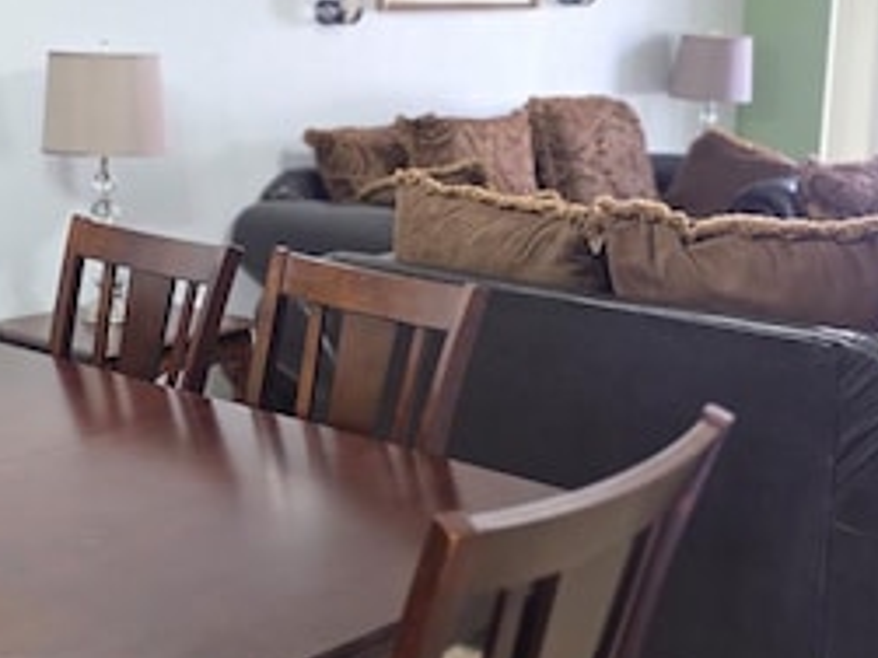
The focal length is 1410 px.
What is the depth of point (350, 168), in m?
4.523
